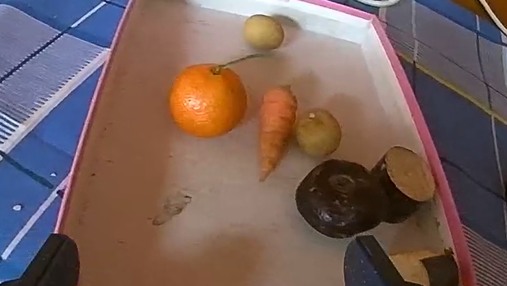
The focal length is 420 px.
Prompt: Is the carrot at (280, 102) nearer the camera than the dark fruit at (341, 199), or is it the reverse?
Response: The dark fruit

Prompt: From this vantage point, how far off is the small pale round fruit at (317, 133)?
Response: About 0.220 metres

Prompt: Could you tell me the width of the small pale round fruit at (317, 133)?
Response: About 0.026 metres

